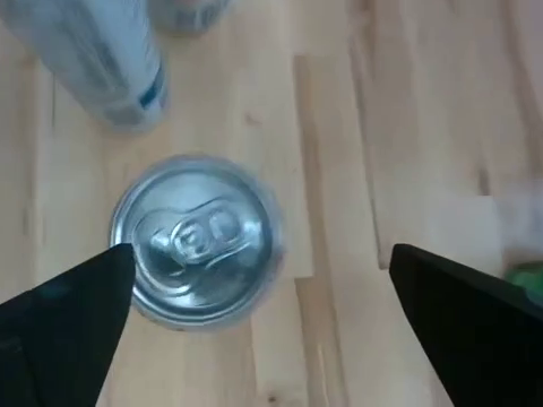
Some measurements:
Q1. Move the jaws to point at the silver can @ 196,218: how far each way (centimetres)?
A1. left 2.4 cm; up 0.7 cm

Q2. How far ahead of the fingertips is the silver can @ 196,218, measured along the gripper's pointing direction (centimetres)?
A2. 1.5 cm

